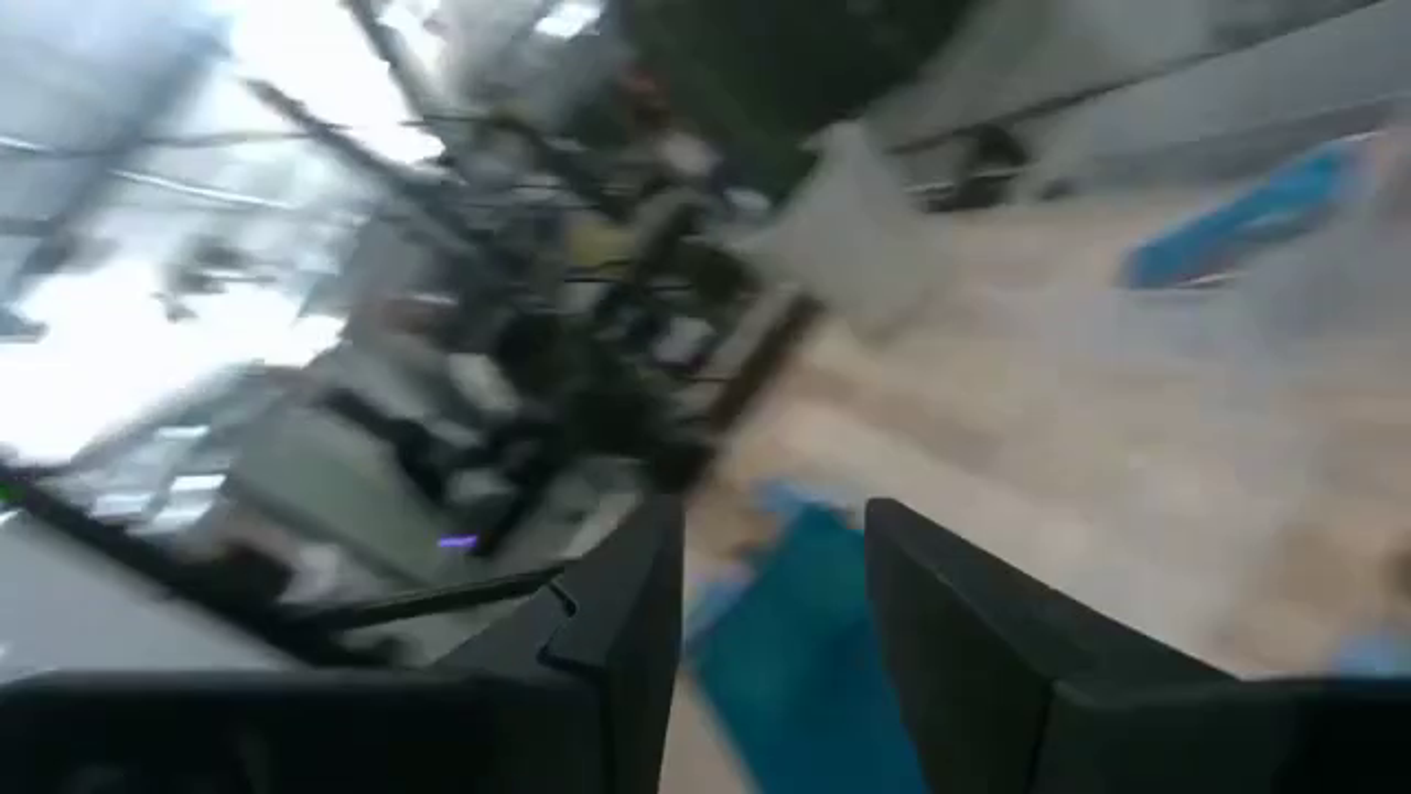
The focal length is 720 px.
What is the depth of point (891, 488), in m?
0.482
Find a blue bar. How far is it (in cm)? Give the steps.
Location: (1246, 215)
Edges: (1238, 197), (1265, 245)
Apparent size = √((1265 − 1238)² + (245 − 197)²) = 55 px
Actual size ≈ 2.7 cm
Distance from the camera = focal length × actual size / apparent size = 720 × 2.7 / 55 = 35.3 cm
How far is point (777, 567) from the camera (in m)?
0.427
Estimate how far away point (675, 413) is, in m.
0.768
